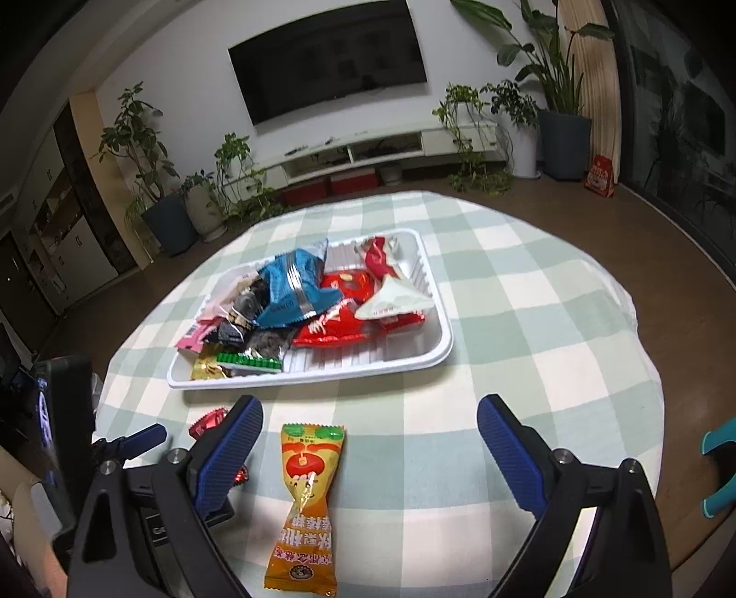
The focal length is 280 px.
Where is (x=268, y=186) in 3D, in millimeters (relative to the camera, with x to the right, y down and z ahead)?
(-768, -1016, 1885)

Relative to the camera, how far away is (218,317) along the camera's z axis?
0.262 meters

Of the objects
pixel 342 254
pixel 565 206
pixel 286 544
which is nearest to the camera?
pixel 286 544

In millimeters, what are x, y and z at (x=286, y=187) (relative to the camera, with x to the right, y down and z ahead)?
(-653, -1035, 1977)

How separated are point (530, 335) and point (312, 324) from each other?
187 mm

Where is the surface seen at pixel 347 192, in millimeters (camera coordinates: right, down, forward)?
(-165, -976, 2026)

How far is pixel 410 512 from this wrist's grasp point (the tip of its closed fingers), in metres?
0.087

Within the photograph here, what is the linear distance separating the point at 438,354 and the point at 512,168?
2.106 meters

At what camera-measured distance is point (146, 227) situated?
2.117 metres

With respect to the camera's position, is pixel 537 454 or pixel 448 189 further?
pixel 448 189

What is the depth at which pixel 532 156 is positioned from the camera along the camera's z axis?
1.538 m

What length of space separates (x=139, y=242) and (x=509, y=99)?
3.617m

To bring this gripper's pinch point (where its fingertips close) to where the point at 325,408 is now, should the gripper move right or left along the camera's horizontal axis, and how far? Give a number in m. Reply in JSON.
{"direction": "left", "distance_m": 0.035}

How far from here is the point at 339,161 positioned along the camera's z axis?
1915 mm

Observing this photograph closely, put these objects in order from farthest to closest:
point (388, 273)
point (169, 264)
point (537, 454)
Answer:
point (169, 264), point (388, 273), point (537, 454)

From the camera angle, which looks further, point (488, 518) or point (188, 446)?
point (188, 446)

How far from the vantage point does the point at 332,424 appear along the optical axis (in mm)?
200

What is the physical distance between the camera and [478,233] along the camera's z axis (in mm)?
343

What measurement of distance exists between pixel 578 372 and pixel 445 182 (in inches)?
77.66

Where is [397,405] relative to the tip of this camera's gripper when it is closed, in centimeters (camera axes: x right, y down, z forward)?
(2.0, 2.7, 7.2)

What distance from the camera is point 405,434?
0.183 meters

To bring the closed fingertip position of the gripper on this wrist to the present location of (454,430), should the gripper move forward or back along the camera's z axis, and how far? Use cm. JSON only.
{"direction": "forward", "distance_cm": 4.7}

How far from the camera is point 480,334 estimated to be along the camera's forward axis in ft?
0.752

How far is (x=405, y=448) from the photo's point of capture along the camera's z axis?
0.575ft

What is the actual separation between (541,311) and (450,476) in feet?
0.555

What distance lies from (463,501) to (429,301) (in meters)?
0.138

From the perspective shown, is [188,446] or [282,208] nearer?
[188,446]
